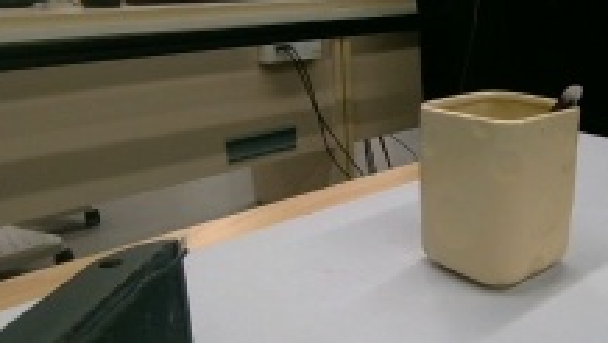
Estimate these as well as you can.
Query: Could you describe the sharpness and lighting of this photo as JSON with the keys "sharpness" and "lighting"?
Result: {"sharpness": "soft and slightly blurry", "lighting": "dim indoor light"}
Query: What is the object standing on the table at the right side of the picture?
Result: A cream-coloured squarish cup
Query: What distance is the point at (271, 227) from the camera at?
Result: 50 cm
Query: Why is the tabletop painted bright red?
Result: The tabletop isn't red; it's a pale greyish white with a light wood edge.
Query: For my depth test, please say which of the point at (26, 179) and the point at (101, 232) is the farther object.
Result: the point at (101, 232)
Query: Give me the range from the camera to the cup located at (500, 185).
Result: 34 cm
